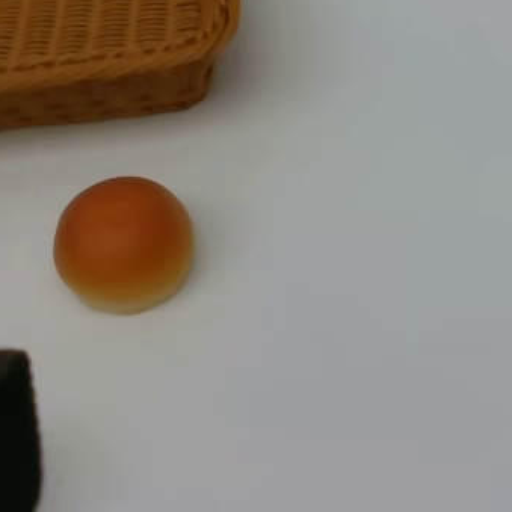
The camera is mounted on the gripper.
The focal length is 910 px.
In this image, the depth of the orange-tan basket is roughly 20 inches.
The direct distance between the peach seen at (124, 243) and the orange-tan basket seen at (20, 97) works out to 5 inches.
